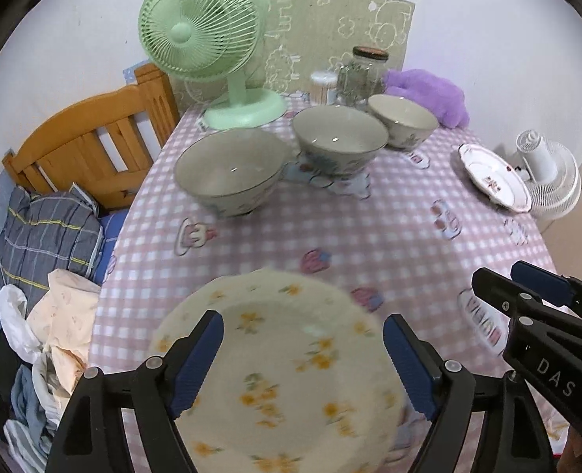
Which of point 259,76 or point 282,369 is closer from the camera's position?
point 282,369

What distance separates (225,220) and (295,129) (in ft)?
0.461

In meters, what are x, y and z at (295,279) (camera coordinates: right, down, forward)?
(0.003, 0.036, 0.197)

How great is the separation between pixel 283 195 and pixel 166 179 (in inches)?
7.54

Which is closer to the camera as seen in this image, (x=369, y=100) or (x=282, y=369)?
(x=282, y=369)

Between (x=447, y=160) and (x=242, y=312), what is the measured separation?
42.3cm

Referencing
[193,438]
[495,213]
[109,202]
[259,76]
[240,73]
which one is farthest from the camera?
[109,202]

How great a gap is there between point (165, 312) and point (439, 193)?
394 mm

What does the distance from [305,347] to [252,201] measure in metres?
0.145

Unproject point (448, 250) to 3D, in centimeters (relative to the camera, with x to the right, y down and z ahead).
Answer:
(19.6, 1.5, 25.7)

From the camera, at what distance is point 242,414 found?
15.0cm

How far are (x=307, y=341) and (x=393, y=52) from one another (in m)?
0.598

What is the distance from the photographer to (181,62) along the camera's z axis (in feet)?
0.882

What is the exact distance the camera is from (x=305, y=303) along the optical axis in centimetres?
18.6

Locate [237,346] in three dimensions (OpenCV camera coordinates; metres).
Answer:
(-0.044, 0.089, 0.181)

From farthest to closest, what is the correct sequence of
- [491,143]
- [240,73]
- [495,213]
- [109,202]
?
[109,202] → [491,143] → [240,73] → [495,213]

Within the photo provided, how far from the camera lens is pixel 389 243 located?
0.867 feet

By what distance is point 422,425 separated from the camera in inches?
5.88

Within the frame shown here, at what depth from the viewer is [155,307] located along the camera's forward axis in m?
0.224

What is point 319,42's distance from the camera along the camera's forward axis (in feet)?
1.315

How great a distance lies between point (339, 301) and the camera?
0.605 ft

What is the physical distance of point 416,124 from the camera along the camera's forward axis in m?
0.357

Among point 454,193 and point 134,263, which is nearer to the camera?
point 134,263
